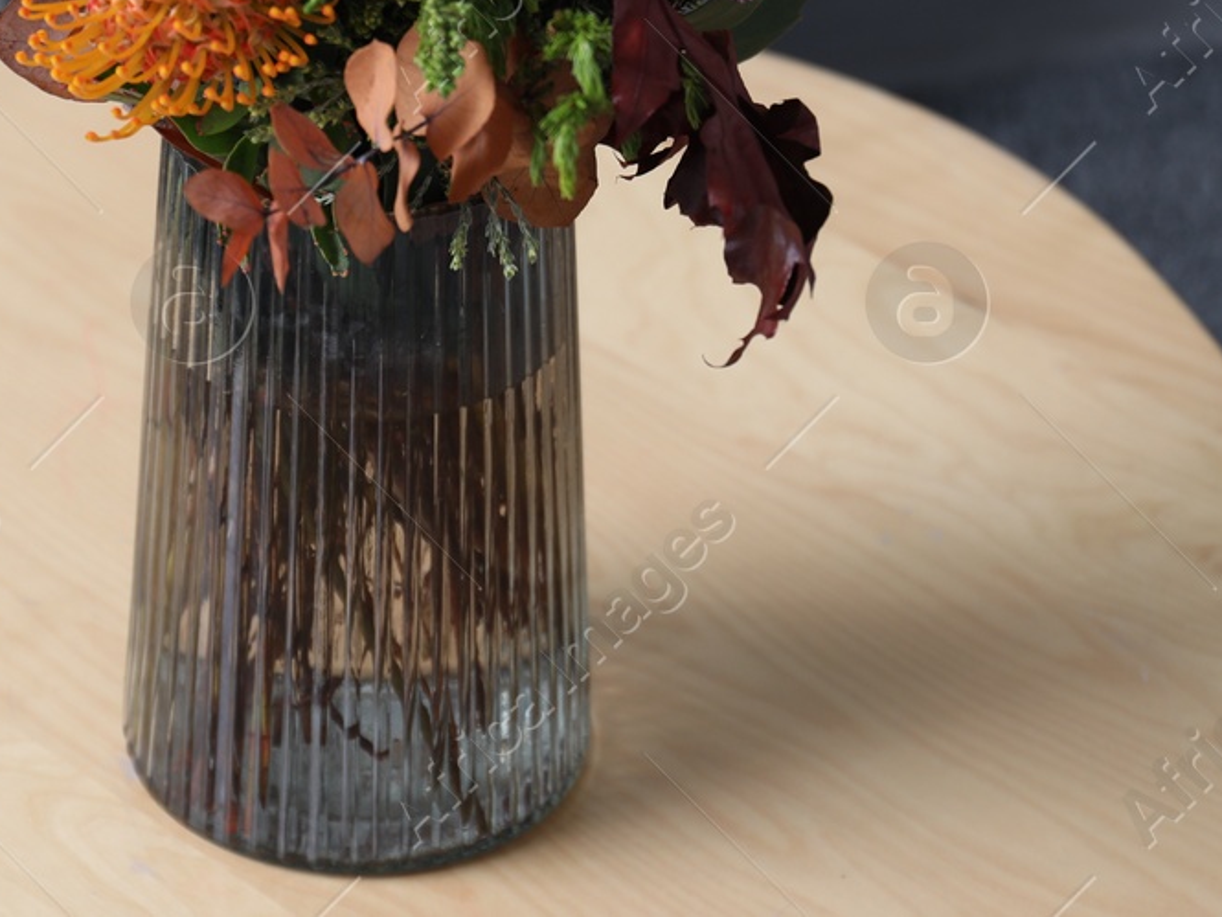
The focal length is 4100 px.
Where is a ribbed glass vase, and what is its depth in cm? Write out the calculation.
Position in the image: (362, 543)
Edges: (355, 866), (368, 265)
Size in the image = √((368 − 355)² + (866 − 265)²) = 601 px
Real size ≈ 18.3 cm
Distance = focal length × real size / size in the image = 4100 × 18.3 / 601 = 124.8 cm
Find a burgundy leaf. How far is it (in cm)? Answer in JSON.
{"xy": [721, 138], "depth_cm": 110.9}
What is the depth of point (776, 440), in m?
1.504
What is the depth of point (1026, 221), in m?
1.630
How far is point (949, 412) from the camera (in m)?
1.518
